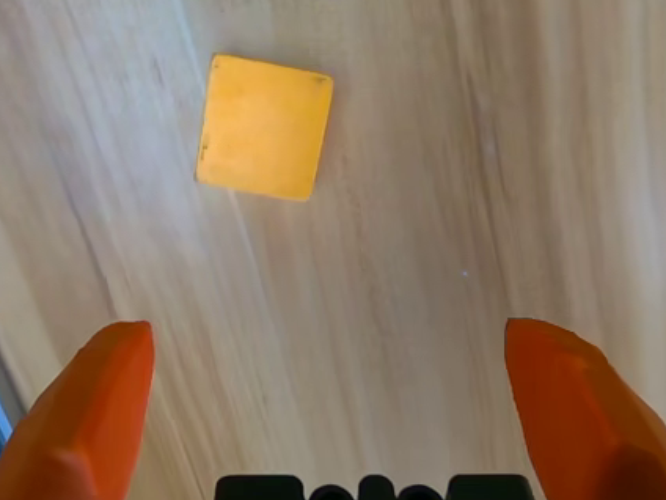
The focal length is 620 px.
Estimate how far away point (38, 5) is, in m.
0.21
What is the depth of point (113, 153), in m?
0.23
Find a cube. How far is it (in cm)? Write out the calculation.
Pixel: (264, 128)
Edges: (251, 192), (274, 64)
Apparent size = √((274 - 251)² + (192 - 64)²) = 130 px
Real size ≈ 4.0 cm
Distance = focal length × real size / apparent size = 620 × 4.0 / 130 = 19.1 cm
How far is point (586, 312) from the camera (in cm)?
26.3
